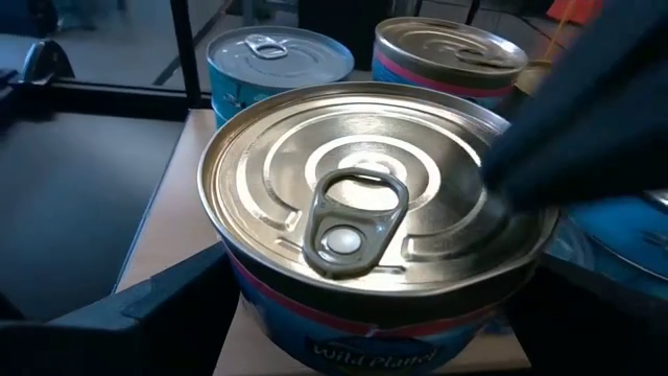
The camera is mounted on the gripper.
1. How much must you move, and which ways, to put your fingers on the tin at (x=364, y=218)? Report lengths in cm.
Left by 0 cm; up by 2 cm; back by 3 cm
